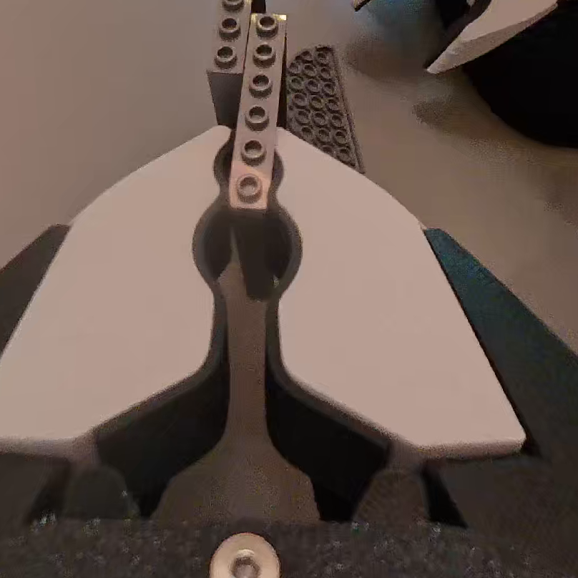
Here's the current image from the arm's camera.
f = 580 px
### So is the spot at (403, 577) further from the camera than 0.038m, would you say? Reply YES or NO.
YES.

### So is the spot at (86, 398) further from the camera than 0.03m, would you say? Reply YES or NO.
YES.

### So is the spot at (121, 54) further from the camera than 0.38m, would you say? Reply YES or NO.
NO.

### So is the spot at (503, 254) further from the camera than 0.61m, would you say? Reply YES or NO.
NO.

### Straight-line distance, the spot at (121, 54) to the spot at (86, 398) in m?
0.167

